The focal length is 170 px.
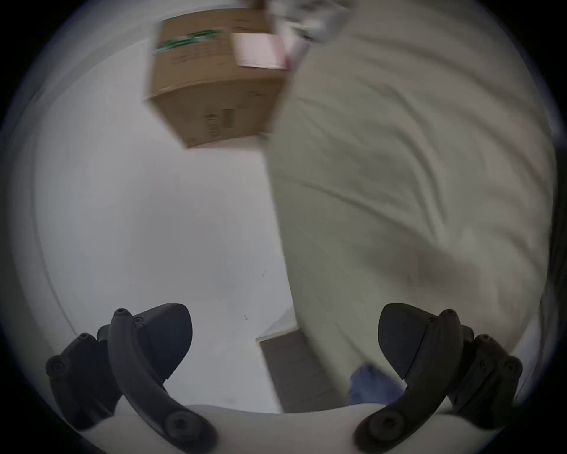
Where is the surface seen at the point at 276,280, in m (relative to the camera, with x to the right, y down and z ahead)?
(-0.054, 0.389, 1.188)

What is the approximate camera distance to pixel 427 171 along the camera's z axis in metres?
0.172

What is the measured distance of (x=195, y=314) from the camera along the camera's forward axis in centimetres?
103.1

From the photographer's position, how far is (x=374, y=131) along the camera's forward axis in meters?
0.234

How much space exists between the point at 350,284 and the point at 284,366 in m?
0.946

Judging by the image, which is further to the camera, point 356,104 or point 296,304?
point 296,304

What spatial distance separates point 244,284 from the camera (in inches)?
44.05

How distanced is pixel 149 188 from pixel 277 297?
1193 mm

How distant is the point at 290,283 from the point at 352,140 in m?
1.065

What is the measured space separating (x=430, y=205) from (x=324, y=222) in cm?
33.4

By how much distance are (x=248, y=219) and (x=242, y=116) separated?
2.041 ft

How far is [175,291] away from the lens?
97.1 cm

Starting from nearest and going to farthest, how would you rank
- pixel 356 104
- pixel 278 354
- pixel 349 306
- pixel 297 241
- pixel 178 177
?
pixel 356 104 → pixel 349 306 → pixel 297 241 → pixel 178 177 → pixel 278 354

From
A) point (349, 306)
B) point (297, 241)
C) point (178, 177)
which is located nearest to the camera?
point (349, 306)

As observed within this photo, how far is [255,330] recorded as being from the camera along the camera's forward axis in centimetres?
119.5

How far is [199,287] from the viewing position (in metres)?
1.023

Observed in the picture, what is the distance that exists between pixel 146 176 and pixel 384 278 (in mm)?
1286

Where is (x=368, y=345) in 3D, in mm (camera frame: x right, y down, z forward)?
(255, 355, 377)

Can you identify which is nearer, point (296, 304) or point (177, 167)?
point (177, 167)

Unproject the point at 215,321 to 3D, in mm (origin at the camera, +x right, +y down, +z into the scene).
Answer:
(-516, 717, 1086)

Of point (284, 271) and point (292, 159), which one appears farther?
point (284, 271)

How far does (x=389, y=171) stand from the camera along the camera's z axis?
0.239 metres

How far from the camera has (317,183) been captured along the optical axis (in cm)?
48.0
